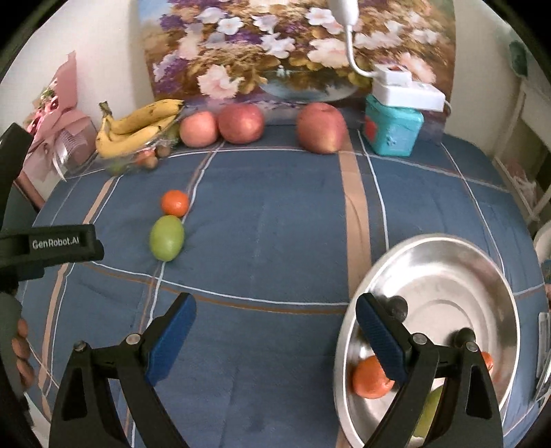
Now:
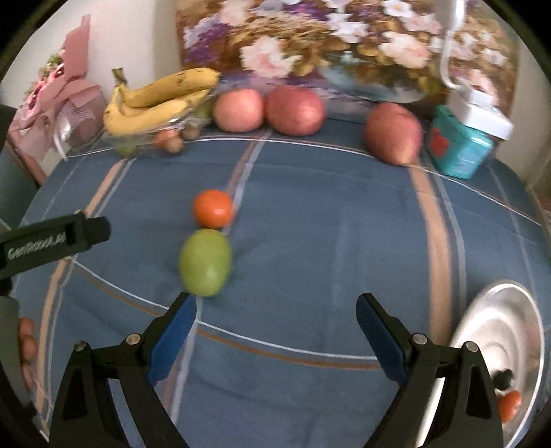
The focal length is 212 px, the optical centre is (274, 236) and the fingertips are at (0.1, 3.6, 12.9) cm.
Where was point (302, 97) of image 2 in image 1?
[242, 112]
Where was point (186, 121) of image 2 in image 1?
[158, 142]
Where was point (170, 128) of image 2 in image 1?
[147, 149]
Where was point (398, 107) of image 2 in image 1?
[319, 104]
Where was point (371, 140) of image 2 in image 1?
[300, 137]
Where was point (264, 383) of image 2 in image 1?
[201, 322]
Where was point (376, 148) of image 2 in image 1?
[305, 143]
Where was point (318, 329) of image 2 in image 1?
[244, 280]
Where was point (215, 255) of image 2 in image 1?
[173, 232]
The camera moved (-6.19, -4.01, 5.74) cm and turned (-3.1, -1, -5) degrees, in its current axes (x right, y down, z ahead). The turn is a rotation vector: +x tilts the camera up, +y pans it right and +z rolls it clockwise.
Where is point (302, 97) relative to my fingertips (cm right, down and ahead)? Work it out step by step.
Match in image 1: (242, 112)
Lens distortion: too large to triangulate
Depth by eye ≈ 22.0 cm
Right of the camera ≈ 3.4 cm
Down from the camera ≈ -17.3 cm
From the fingertips = (right, down, depth) − fingertips = (3.4, -17.3, 22.0) − (0.1, 3.6, 12.9) = (3.3, -20.9, 9.1) cm
Is that point where the fingertips would close? no
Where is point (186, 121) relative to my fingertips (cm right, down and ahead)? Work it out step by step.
Match in image 1: (158, 142)
Lens distortion: too large to triangulate
Depth by eye ≈ 22.2 cm
Right of the camera ≈ -11.2 cm
Down from the camera ≈ -14.5 cm
From the fingertips = (right, down, depth) − fingertips = (-11.2, -14.5, 22.2) − (0.1, 3.6, 12.9) = (-11.3, -18.1, 9.3) cm
Is that point where the fingertips would close? no
